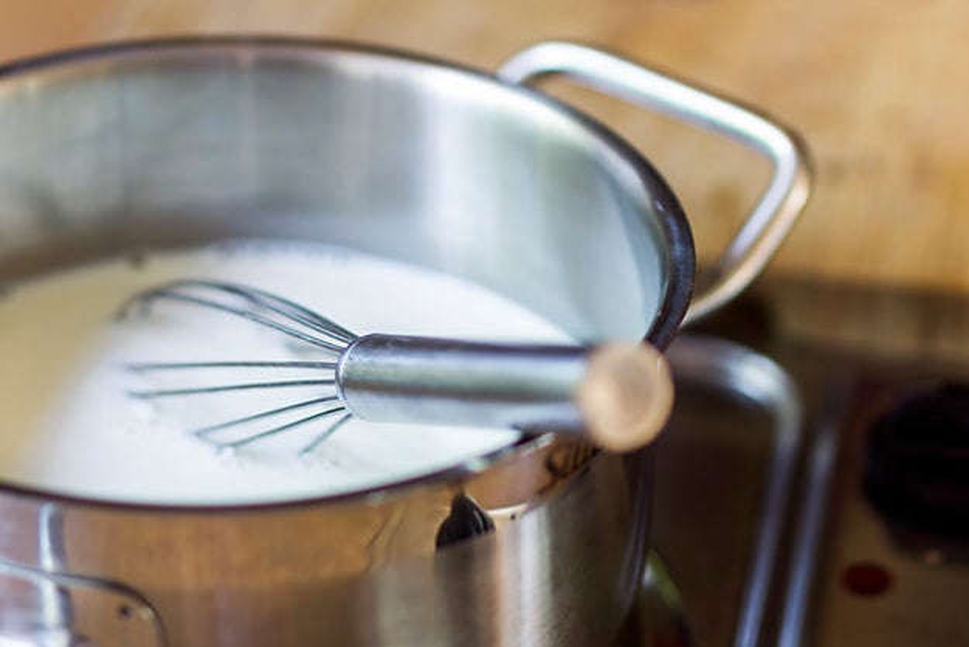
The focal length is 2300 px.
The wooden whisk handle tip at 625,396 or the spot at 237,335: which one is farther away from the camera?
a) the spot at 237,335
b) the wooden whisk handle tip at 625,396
a
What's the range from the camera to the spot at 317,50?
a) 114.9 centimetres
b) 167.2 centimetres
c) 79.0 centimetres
c
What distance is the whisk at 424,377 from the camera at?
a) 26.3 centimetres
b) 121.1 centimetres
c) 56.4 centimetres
c
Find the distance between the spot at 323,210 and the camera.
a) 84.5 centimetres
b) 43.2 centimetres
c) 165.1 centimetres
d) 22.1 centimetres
a
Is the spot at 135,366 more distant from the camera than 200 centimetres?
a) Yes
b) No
b
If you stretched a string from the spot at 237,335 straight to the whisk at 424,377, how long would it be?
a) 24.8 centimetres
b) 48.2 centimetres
a
